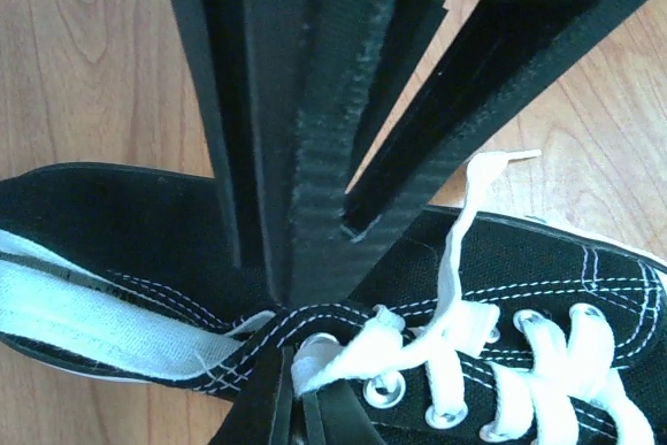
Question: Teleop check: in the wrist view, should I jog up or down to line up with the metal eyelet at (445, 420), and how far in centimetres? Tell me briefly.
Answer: Move 1.8cm down.

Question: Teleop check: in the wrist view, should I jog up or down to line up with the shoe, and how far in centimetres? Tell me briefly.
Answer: Move 1.3cm up.

